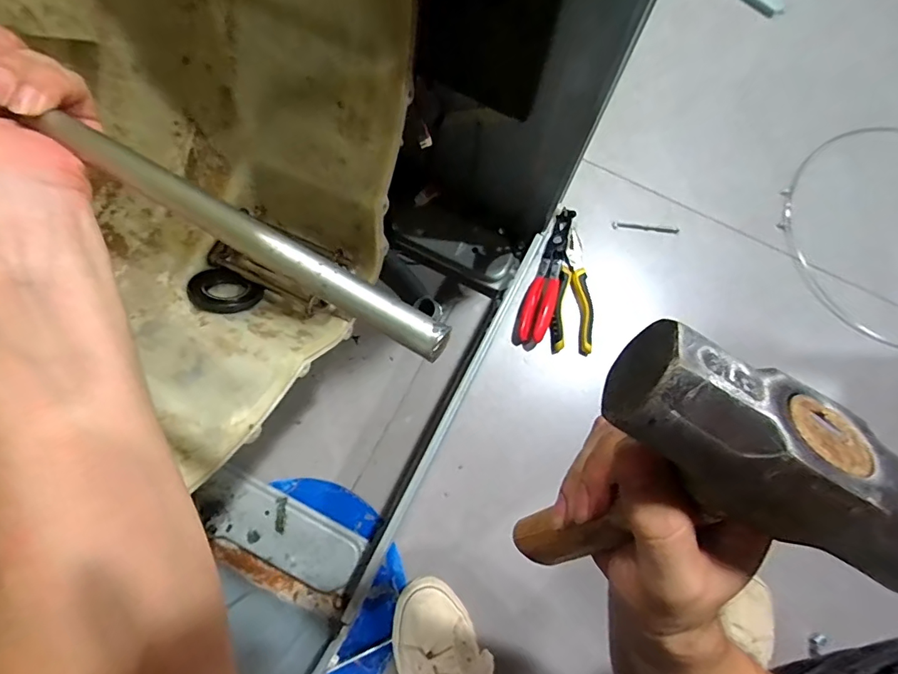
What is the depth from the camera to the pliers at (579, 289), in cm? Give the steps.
Opposite edges: (573, 228), (587, 356)
True size across the line of sight ≈ 19.2 cm
Size in the image = √((587 - 573)² + (356 - 228)²) = 129 px
Focal length ≈ 480 px
Distance from the camera = focal length · true size / size in the image = 480 · 19.2 / 129 = 71.4 cm
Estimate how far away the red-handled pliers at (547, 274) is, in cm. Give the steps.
Opposite edges: (571, 209), (524, 349)
True size across the line of sight ≈ 22.2 cm
Size in the image = √((571 - 524)² + (349 - 209)²) = 148 px
Distance from the camera = focal length · true size / size in the image = 480 · 22.2 / 148 = 72.0 cm
